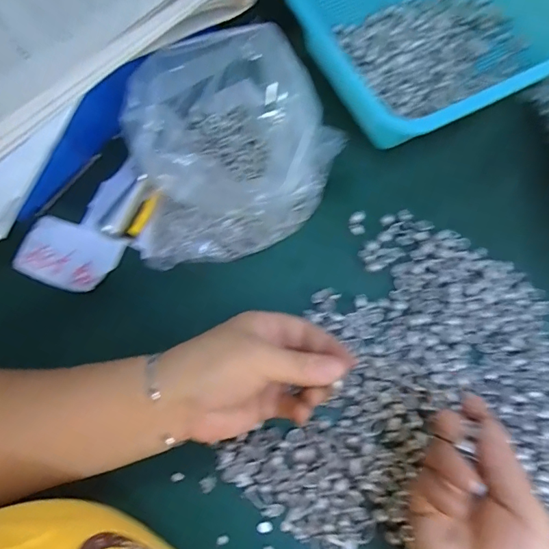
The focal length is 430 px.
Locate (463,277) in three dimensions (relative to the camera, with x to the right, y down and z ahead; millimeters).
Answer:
(161, 3, 363)

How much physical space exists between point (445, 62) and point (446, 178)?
0.124 m

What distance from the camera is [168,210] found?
0.361m

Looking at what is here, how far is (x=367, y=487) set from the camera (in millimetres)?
310

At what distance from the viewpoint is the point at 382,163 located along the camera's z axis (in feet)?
1.302

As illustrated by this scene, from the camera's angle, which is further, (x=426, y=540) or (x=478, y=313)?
(x=478, y=313)

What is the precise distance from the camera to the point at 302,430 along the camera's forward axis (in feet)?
1.064

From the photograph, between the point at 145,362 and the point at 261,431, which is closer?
the point at 145,362

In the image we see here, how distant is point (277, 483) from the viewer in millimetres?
312

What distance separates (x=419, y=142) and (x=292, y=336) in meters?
0.234

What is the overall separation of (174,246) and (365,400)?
0.198 m

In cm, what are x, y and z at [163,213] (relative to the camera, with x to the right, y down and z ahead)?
(-9.4, -5.2, 36.2)

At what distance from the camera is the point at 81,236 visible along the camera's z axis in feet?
1.204

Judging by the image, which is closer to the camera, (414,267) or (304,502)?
(304,502)

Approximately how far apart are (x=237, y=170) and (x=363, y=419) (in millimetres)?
219

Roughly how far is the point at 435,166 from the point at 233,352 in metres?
0.268

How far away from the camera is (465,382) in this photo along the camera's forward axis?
0.335m

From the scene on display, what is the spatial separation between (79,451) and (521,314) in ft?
1.139

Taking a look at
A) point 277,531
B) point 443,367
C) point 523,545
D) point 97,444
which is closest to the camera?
point 523,545

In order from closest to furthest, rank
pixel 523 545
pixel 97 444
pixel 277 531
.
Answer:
pixel 523 545, pixel 97 444, pixel 277 531

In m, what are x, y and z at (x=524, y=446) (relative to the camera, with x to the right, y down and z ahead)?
(0.181, 0.125, 0.310)

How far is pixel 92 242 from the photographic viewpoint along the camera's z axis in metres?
0.364

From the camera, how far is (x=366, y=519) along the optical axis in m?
0.308
